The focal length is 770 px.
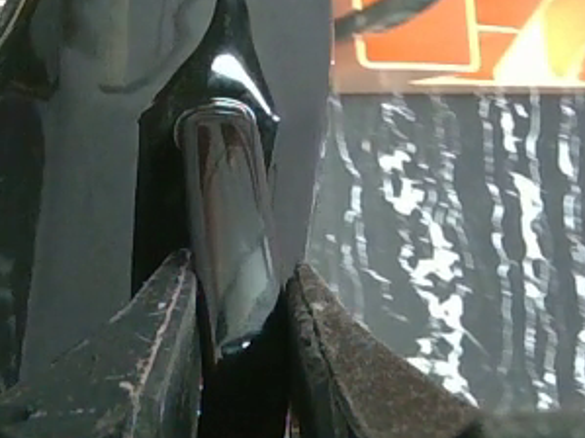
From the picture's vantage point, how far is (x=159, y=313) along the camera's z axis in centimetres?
10.7

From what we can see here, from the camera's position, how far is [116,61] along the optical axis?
13.6cm

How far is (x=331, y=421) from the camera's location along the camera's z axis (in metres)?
0.072

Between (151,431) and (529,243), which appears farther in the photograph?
(529,243)

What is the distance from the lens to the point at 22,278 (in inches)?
6.11

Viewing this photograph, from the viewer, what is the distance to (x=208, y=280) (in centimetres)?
12.2

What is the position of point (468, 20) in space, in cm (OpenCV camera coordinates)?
(9.2, -10.4, 40.2)

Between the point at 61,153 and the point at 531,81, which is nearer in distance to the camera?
the point at 61,153

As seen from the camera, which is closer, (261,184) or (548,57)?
(261,184)

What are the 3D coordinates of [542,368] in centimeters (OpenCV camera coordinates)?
(18.4, 11.0, 58.4)

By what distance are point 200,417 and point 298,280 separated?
0.026 m

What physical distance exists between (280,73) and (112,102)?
0.106 ft

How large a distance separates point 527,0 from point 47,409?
448mm

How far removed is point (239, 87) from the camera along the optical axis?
141 mm

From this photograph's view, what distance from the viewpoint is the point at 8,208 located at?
0.152 metres

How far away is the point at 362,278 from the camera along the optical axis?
0.472 metres

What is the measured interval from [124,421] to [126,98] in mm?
80

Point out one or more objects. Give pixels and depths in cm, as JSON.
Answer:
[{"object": "black mug", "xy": [141, 149], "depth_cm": 13.9}]
